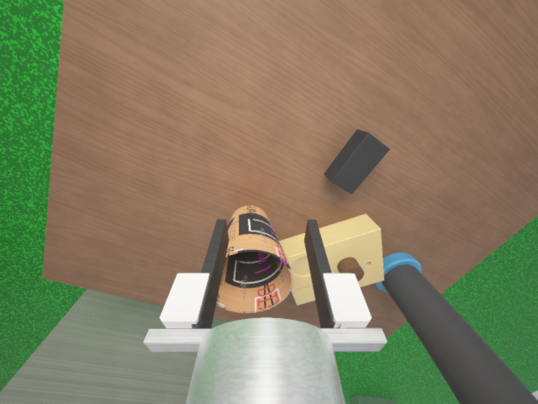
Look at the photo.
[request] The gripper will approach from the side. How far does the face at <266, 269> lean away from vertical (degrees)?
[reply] 8
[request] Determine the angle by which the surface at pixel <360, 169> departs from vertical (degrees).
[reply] 90
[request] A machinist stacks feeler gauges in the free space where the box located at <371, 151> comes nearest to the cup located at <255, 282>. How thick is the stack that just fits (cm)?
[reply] 10
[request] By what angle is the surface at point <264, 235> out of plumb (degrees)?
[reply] 8
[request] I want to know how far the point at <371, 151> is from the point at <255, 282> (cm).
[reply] 23
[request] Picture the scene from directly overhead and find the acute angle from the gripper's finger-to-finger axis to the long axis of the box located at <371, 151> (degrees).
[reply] 59
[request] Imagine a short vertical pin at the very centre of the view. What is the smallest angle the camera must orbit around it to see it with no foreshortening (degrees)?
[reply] 62
